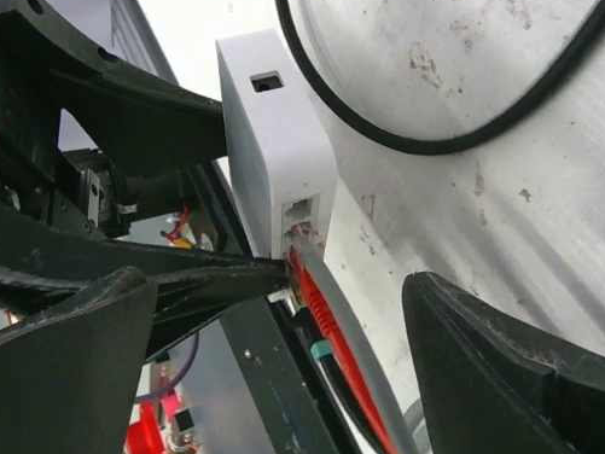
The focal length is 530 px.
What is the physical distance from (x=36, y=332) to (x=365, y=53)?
19.5 cm

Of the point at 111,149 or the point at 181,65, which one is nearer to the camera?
the point at 111,149

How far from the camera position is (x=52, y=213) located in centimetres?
19.3

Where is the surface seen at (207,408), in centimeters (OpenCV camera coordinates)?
(-13.4, 25.3, 73.3)

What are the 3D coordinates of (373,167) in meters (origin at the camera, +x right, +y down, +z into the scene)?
(0.034, -0.029, 0.255)

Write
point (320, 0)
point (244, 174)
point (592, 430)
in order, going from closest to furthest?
point (592, 430) → point (244, 174) → point (320, 0)

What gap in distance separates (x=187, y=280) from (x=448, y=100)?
0.391 ft

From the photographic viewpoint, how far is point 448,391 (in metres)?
0.112

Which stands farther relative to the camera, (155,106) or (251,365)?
(251,365)

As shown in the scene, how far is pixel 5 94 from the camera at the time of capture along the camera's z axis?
18.0cm

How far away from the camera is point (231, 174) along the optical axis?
9.46 inches

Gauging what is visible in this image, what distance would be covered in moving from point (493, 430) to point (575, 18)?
0.400 ft

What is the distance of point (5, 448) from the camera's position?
0.071 meters

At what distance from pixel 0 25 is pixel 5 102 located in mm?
28

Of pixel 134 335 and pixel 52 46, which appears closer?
pixel 134 335

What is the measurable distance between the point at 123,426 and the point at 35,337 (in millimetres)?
45

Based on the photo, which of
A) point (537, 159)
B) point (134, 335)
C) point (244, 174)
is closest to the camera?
point (134, 335)

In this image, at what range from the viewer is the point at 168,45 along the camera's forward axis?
50.3 centimetres

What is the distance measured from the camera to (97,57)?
207 mm

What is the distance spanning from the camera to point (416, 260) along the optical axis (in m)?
0.243

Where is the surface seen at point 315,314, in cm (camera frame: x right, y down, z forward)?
(0.5, 3.2, 19.3)

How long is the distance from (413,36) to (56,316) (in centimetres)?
17.2

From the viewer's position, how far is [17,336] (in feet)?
0.287
